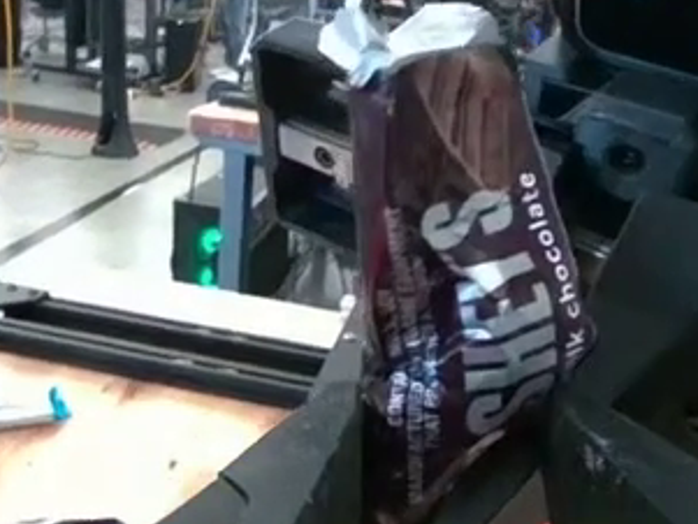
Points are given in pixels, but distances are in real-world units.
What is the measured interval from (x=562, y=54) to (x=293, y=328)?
1.830 feet

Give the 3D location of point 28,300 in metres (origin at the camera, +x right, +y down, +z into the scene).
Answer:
(-0.275, 0.034, 0.661)

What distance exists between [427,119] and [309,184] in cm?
11.7

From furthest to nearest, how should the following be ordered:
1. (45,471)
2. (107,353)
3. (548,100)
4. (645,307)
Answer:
(107,353)
(45,471)
(548,100)
(645,307)

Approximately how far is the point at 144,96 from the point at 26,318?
5174mm

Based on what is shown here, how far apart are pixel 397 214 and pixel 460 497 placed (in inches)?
1.67

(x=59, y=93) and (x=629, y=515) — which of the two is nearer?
(x=629, y=515)

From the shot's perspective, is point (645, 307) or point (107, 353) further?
point (107, 353)

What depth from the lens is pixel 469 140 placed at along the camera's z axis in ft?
0.31

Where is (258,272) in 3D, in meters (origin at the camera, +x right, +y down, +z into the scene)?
(-0.246, 0.031, 2.093)

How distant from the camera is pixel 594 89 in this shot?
153mm

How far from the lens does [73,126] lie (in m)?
4.67

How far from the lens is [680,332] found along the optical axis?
4.64 inches

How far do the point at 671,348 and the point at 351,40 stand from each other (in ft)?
0.23

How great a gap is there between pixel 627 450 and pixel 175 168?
4.40 meters

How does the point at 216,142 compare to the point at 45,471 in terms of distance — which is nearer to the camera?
the point at 45,471

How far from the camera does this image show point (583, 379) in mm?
118

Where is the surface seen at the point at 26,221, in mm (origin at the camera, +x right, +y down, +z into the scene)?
(-1402, -174, 3365)

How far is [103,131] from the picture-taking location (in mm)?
4395

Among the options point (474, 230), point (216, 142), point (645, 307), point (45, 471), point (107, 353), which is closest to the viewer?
point (474, 230)

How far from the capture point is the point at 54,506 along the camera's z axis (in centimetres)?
45.8

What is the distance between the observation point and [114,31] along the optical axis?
4.33m

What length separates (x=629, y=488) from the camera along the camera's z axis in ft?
0.24
